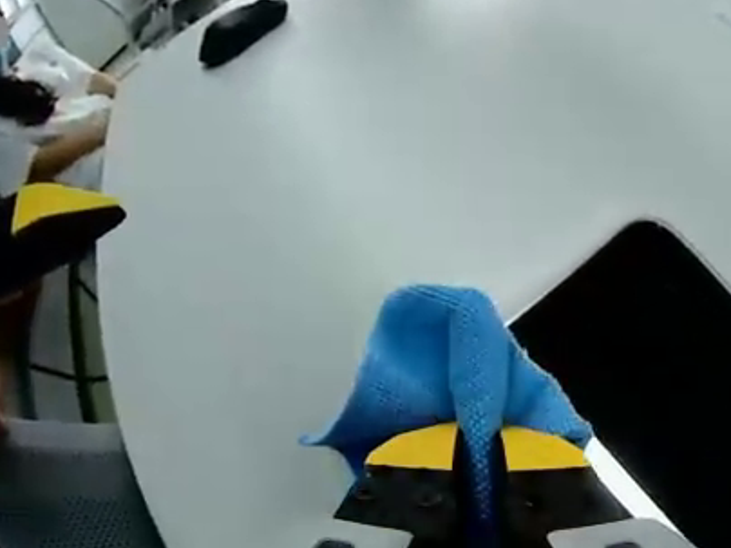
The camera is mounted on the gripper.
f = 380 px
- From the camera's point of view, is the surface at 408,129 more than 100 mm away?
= yep
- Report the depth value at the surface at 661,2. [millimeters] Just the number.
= 204
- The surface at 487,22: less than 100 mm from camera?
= nope
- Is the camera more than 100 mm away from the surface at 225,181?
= yep
